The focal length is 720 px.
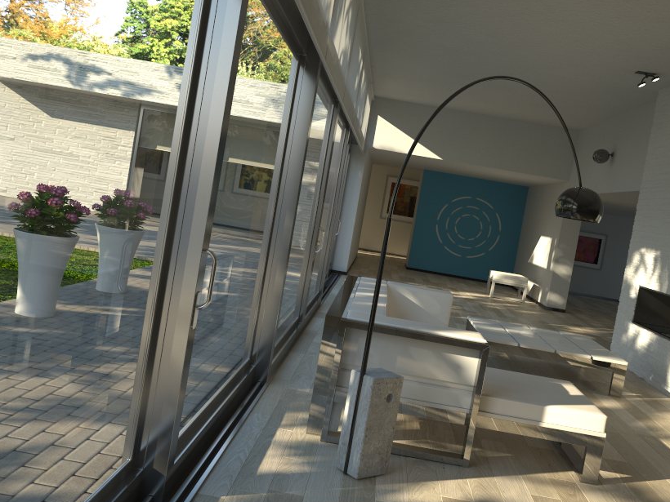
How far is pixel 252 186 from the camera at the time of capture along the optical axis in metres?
3.74

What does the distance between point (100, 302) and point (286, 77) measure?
7.72ft

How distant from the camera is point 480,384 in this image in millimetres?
3683

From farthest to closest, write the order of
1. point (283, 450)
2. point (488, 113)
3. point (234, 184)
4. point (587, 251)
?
1. point (587, 251)
2. point (488, 113)
3. point (283, 450)
4. point (234, 184)

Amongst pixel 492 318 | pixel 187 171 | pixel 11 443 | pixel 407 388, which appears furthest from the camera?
pixel 492 318

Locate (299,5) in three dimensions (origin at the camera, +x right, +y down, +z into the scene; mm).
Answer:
(-158, -1098, 3220)

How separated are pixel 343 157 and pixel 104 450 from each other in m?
6.16

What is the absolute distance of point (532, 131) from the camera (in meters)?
11.9

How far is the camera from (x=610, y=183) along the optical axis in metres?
9.67

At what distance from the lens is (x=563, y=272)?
474 inches

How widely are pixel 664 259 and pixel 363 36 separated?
379 cm

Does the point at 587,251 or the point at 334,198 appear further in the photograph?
the point at 587,251

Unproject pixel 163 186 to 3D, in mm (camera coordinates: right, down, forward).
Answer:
(-605, -228, 2574)

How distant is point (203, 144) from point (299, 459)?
1.60m

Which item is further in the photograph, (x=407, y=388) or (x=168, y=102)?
(x=407, y=388)

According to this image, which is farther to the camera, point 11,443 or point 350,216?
point 350,216

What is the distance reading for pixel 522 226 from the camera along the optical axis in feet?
50.4

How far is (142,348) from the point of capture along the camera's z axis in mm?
2675

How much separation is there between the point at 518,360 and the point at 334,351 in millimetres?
3689

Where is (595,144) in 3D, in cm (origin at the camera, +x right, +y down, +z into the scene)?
(392, -161, 1075)

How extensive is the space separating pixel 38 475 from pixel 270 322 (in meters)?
2.71

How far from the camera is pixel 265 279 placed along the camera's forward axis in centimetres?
464

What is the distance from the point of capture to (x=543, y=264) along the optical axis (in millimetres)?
12802
